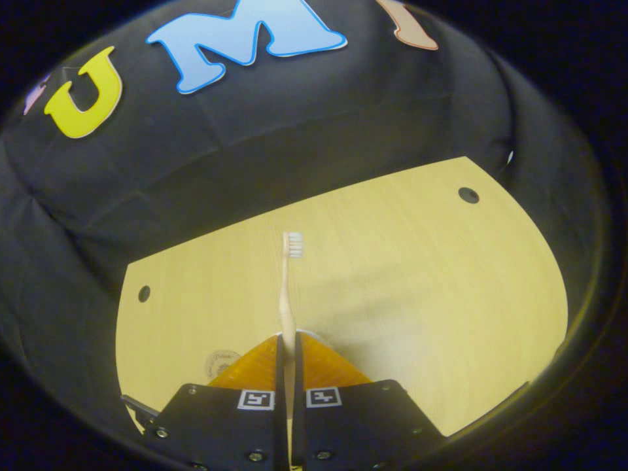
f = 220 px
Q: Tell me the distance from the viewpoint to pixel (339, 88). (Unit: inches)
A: Roughly 12 in.
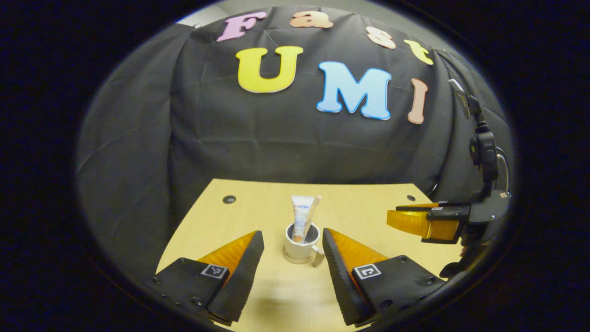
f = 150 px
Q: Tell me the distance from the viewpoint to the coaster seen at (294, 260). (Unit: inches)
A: Roughly 12 in.
